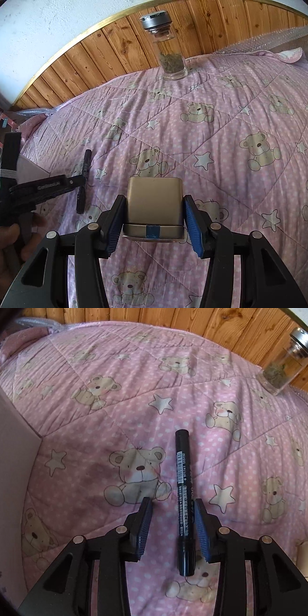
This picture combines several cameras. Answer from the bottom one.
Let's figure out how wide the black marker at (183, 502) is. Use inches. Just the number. 0.5
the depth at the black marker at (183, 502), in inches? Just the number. 4.7
